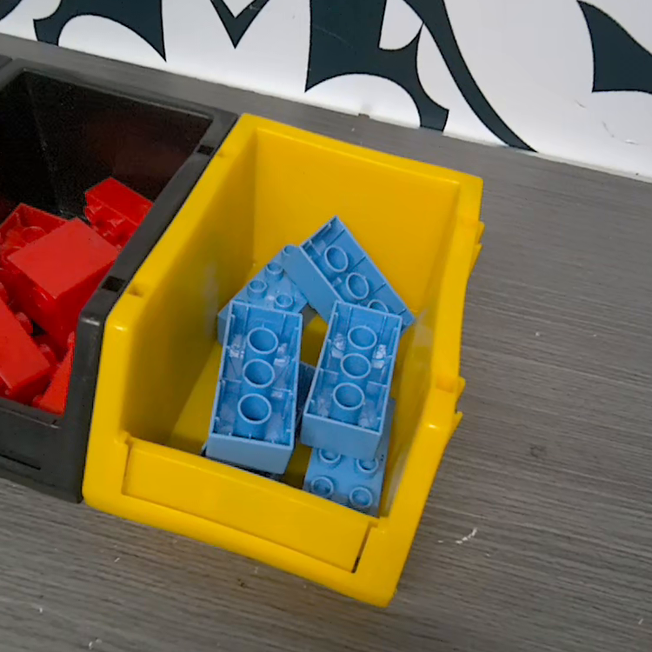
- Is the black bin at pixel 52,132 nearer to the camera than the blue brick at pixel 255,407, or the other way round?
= blue brick
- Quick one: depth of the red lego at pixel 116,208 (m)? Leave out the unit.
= 0.307
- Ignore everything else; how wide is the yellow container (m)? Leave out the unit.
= 0.122
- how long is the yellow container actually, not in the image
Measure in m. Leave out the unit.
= 0.181
